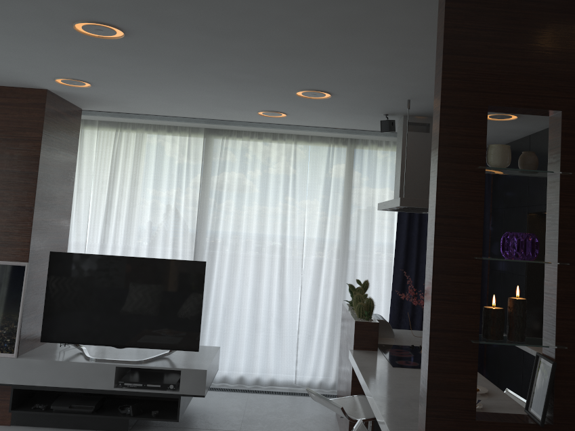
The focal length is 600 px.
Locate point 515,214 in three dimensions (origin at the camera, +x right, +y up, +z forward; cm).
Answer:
(207, 1, 539)

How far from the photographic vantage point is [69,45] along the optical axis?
3408 millimetres

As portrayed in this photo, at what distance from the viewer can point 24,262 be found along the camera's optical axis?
4658 mm

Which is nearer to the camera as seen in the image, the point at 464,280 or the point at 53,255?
the point at 464,280

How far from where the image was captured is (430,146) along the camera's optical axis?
469 cm

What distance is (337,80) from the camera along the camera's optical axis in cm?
375

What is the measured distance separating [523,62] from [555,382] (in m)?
1.16

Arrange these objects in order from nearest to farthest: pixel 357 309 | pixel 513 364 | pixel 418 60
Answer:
pixel 418 60, pixel 357 309, pixel 513 364

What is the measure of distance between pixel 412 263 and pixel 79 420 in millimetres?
3320

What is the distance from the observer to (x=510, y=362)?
211 inches

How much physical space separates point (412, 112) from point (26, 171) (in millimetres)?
3018

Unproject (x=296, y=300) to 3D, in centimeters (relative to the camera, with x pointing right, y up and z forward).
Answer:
(9, -86, 613)

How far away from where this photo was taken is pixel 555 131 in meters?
2.19

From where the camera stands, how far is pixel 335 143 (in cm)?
620

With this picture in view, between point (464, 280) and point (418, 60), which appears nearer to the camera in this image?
point (464, 280)

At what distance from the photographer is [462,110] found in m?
2.15

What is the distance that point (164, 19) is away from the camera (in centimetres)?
282

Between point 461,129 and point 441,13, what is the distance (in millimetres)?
455

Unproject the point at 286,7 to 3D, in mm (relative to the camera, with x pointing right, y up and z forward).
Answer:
(-4, 901, 2534)

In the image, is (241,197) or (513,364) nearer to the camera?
(513,364)

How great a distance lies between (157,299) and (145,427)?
0.97 meters

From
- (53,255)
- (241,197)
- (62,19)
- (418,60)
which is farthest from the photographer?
(241,197)

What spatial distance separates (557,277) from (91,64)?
3.01 meters
